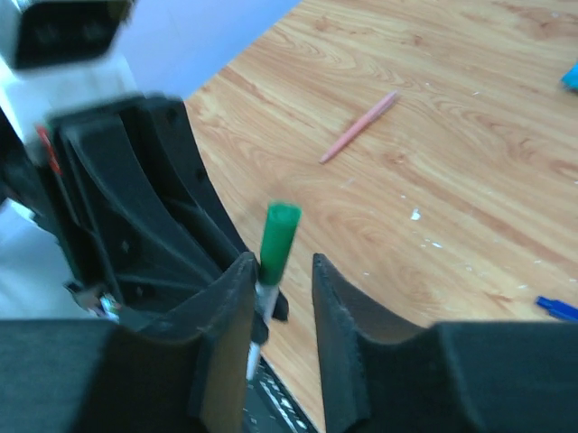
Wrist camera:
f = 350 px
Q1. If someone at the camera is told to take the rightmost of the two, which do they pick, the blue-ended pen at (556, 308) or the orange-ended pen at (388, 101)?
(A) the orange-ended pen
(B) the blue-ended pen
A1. (B) the blue-ended pen

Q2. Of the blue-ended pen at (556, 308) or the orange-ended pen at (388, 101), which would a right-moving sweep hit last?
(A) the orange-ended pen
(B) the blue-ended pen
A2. (B) the blue-ended pen

